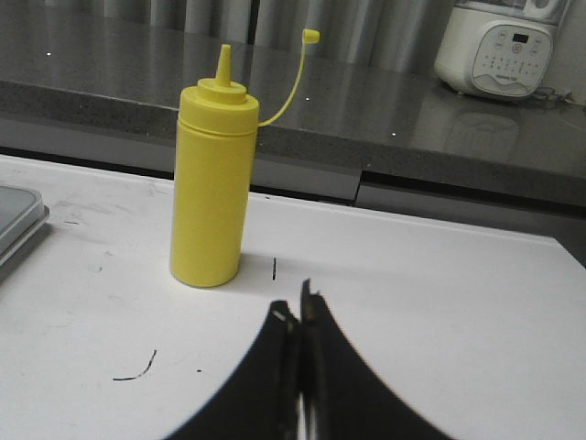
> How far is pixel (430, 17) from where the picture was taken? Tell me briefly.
Pixel (430, 17) lies at roughly 109 centimetres from the camera.
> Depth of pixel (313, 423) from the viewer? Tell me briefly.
The estimated depth of pixel (313, 423) from the camera is 7 centimetres.
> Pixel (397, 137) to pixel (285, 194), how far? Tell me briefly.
As the crow flies, pixel (397, 137) to pixel (285, 194) is 17 centimetres.
